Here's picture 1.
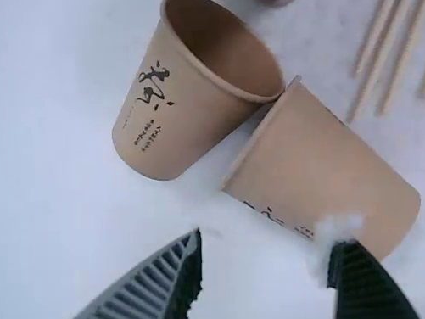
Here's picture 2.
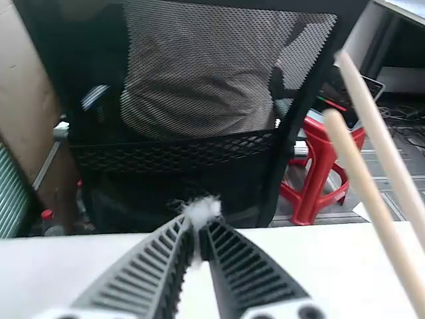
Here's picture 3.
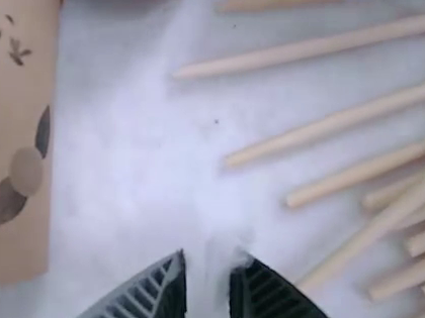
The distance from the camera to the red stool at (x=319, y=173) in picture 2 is 1195 mm.
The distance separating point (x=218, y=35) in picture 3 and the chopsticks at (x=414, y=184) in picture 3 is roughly 76 mm.
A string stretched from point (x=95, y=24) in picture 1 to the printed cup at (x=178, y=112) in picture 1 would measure 125 mm.
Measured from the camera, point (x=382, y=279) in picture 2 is 313 mm away.
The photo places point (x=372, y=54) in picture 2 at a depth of 2032 mm.
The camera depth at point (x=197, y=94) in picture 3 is 149 mm.
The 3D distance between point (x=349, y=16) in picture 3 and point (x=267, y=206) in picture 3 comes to 65 mm.
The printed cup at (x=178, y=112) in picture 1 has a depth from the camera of 186 mm.
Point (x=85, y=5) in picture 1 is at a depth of 268 mm.
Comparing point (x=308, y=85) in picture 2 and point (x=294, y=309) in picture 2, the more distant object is point (x=308, y=85) in picture 2.
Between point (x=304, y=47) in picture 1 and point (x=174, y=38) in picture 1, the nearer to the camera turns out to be point (x=174, y=38) in picture 1.
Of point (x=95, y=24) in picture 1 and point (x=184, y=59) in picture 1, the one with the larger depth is point (x=95, y=24) in picture 1.
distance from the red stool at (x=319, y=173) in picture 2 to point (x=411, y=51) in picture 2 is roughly 1474 mm
